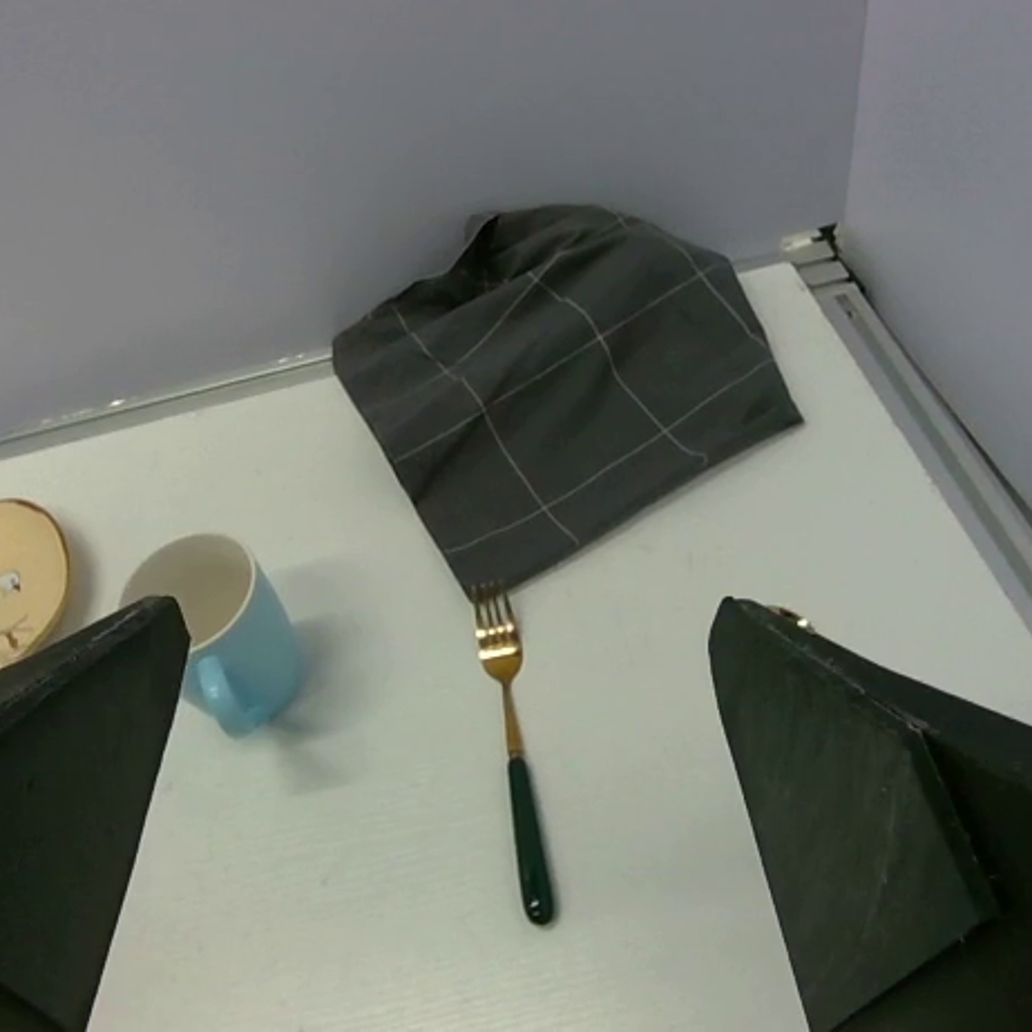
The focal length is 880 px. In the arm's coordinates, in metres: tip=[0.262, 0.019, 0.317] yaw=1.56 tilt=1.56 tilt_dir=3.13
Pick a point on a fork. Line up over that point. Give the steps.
Fork: at (514, 749)
Spot straight below the gripper: (616, 1001)
Gap right in the picture ≈ -0.039 m
Gap up in the picture ≈ 0.122 m
Picture right, in the arm's axes = (cos(yaw), sin(yaw)) = (cos(1.56), sin(1.56)) = (0.011, 1.000)
Picture up, in the arm's axes = (-sin(yaw), cos(yaw)) = (-1.000, 0.011)
Move = gap right × picture right + gap up × picture up = -0.039 × (0.011, 1.000) + 0.122 × (-1.000, 0.011) = (-0.122, -0.038) m
Goal = tip + move = (0.262, 0.019) + (-0.122, -0.038) = (0.140, -0.019) m
Distance to move = √((-0.122)² + (-0.038)²) = 0.128 m
Lined up to begin with (within 0.02 m)? 0.128 ≥ 0.02, so no
